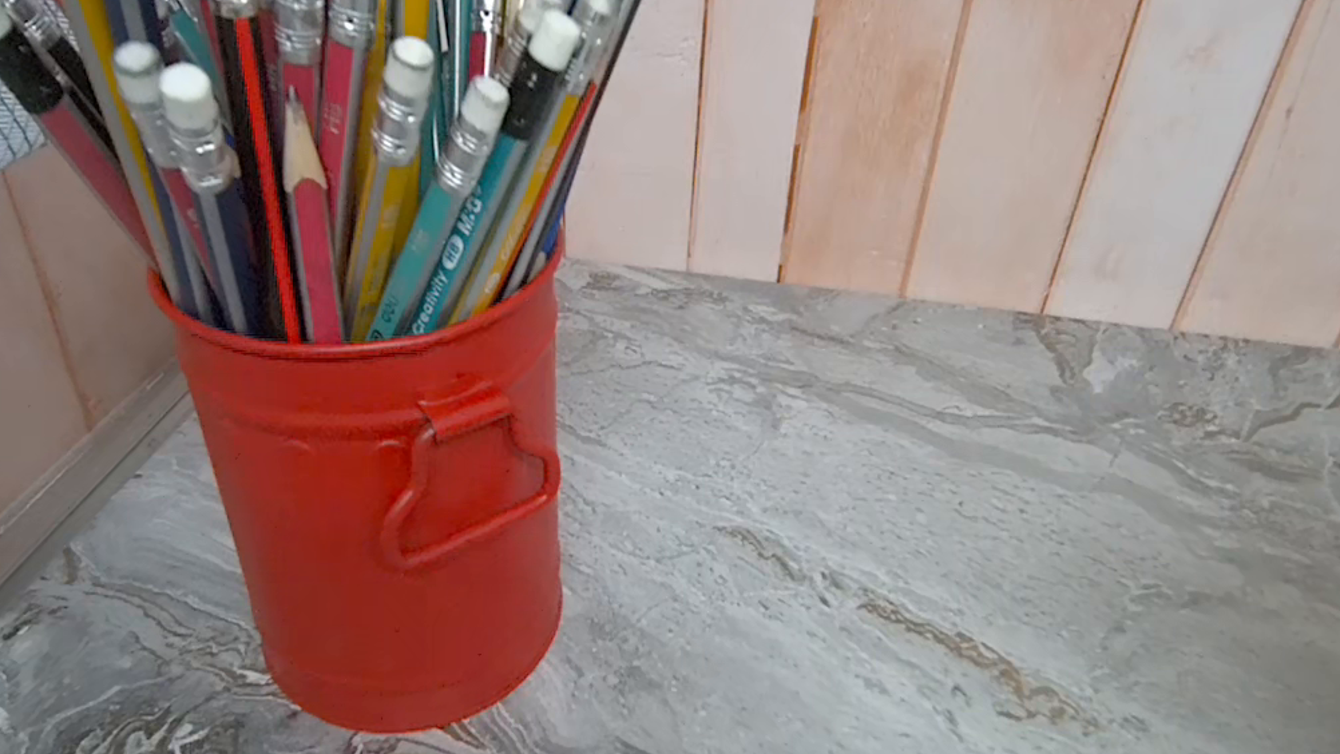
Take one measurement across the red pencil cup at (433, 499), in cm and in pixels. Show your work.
Real span ≈ 7.7 cm
Endpoints: (225, 506), (556, 496)
Apparent span = √((556 − 225)² + (506 − 496)²) = 331 px
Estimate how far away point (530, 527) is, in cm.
22.4
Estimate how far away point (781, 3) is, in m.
0.407
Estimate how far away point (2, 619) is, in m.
0.261
